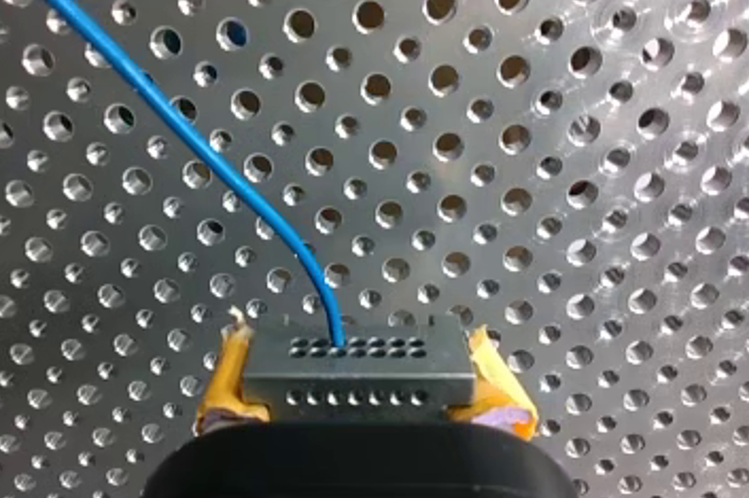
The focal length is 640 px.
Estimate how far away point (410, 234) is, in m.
0.21
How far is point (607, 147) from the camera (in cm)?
19.5
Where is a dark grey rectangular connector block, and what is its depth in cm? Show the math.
Position in the image: (399, 376)
Endpoints: (245, 370), (472, 373)
Size in the image = sqrt((472 - 245)**2 + (373 - 370)**2) = 227 px
Physical size ~ 4.0 cm
Distance from the camera = focal length * physical size / size in the image = 640 * 4.0 / 227 = 11.3 cm
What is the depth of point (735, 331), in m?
0.22
